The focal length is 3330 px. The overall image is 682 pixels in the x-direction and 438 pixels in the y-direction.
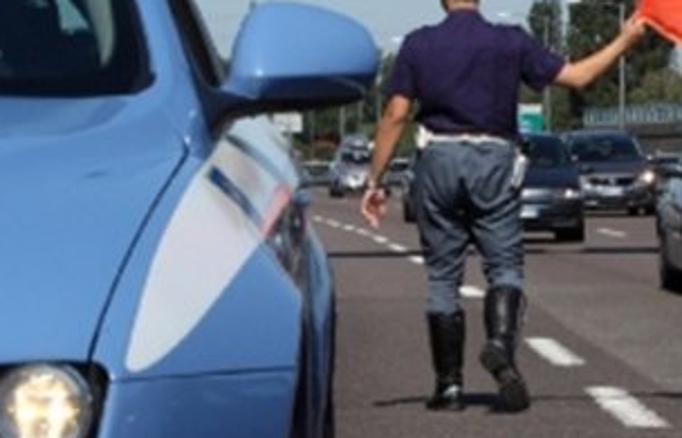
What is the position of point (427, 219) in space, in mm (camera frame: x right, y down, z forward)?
(349, 0, 13461)

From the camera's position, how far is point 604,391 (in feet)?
46.0

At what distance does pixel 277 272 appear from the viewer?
14.9 feet

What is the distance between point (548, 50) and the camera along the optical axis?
13292 millimetres

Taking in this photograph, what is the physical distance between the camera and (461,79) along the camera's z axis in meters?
13.2

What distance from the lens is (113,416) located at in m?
3.82

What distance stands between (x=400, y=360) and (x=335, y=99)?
11.3 m

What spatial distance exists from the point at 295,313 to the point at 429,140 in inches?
353

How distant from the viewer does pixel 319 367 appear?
16.7 feet

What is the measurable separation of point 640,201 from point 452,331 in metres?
41.9

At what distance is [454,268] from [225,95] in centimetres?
853

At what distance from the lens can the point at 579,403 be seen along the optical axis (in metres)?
13.4

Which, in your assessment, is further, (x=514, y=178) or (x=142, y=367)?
(x=514, y=178)

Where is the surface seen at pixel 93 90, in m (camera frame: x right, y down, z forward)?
(-0.37, -0.19, 4.95)

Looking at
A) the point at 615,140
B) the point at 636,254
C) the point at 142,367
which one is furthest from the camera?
the point at 615,140

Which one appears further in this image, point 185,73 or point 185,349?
point 185,73

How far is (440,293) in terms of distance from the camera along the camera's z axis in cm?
1360

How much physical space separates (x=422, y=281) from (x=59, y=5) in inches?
861

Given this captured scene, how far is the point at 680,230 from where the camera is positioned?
958 inches

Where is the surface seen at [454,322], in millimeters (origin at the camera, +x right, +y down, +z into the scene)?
(456, 416, 13405)

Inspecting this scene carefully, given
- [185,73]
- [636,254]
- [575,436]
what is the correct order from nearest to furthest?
[185,73], [575,436], [636,254]

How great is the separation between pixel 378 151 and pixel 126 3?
862 centimetres

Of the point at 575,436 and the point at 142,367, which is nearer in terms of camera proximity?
the point at 142,367
